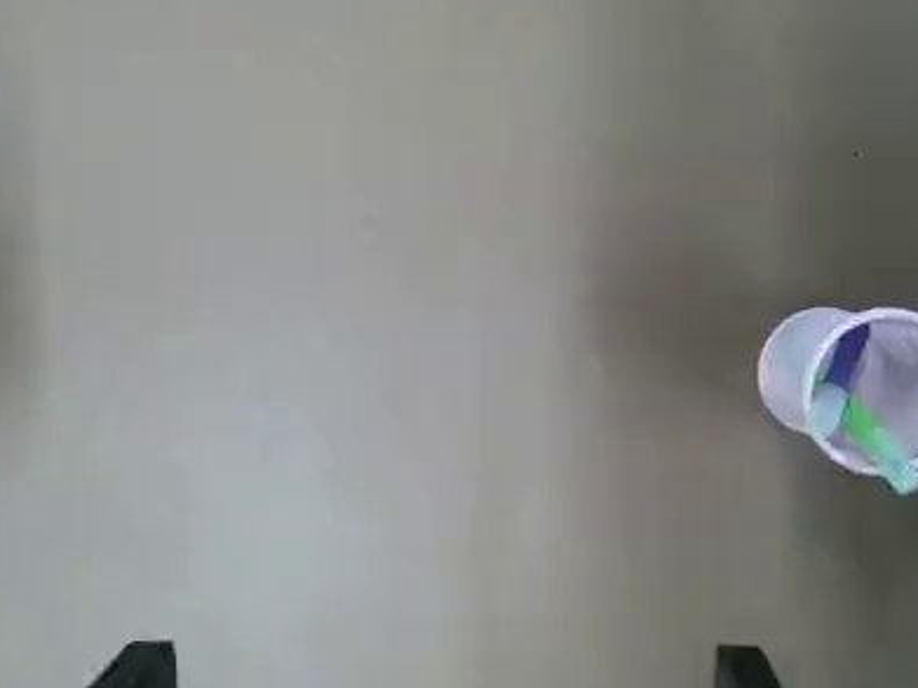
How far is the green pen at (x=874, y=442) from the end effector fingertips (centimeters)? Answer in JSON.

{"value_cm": 39.1}

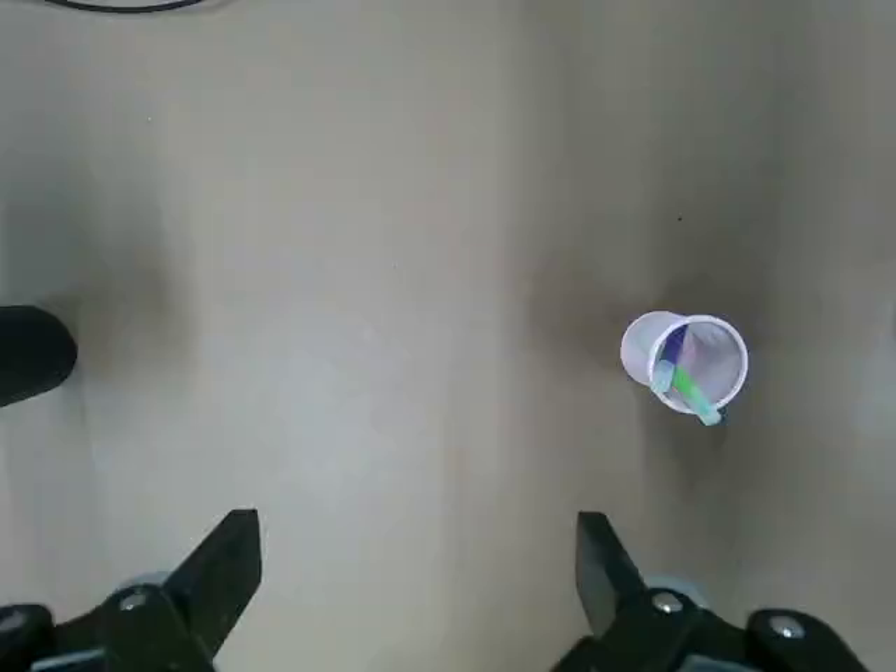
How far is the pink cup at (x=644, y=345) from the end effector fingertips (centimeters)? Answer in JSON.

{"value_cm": 40.7}

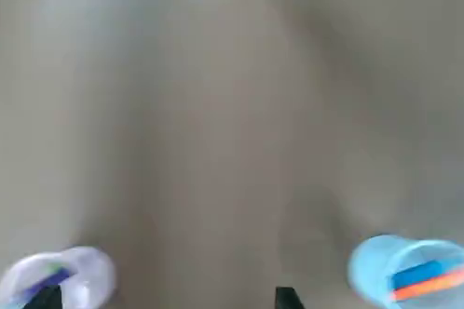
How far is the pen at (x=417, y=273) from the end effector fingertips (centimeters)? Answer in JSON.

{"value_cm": 35.4}

